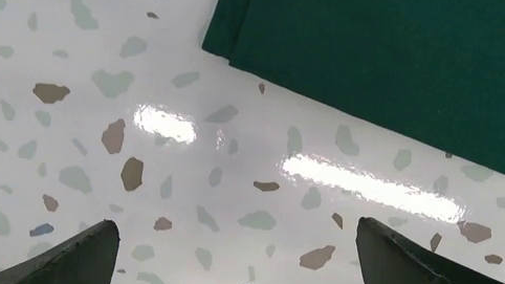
- Forward gap along the gripper's axis between gripper tips and the green cloth at (432,20)? Tell me briefly.
- About 9.5 cm along the axis.
- Does the green cloth at (432,20) lie left or right of the jaws? Tell me briefly.
- I'd say right.
